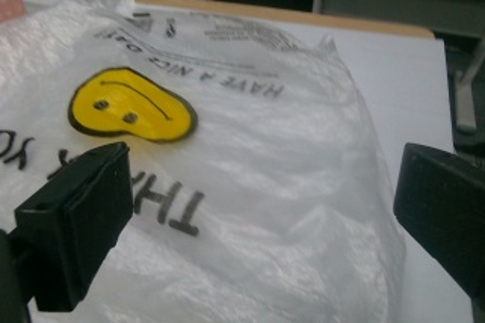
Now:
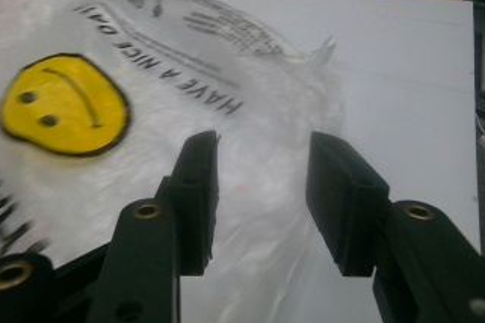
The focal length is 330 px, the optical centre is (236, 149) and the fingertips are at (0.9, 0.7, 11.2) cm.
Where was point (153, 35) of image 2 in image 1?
[174, 50]
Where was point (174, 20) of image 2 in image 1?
[192, 36]
